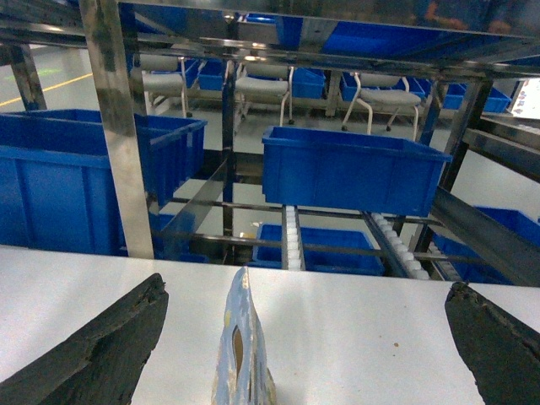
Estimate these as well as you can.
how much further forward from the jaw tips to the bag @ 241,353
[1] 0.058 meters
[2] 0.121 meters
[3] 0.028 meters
[1] 0.058 meters
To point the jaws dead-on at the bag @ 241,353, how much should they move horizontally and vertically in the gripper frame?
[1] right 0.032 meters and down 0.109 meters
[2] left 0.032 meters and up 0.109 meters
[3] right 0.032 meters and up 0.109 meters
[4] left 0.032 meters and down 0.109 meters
[4] left 0.032 meters and down 0.109 meters
